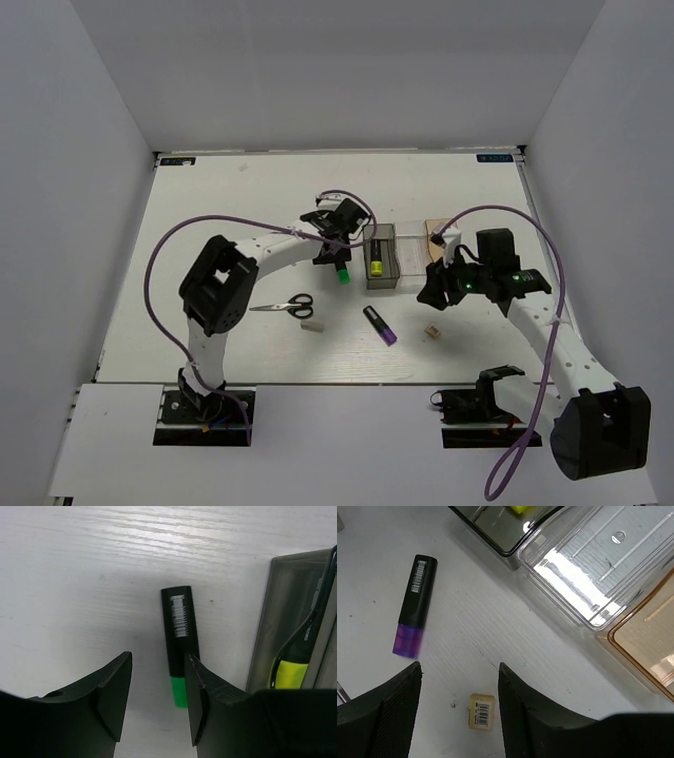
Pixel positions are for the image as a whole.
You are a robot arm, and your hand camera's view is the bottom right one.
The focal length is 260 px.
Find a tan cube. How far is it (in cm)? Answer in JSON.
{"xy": [482, 710], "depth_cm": 24.7}
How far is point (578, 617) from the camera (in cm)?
23.3
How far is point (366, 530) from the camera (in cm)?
28.8
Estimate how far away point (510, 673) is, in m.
0.126
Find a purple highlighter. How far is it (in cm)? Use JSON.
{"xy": [414, 605], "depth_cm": 26.1}
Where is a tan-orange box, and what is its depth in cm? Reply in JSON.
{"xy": [655, 642], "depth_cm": 21.7}
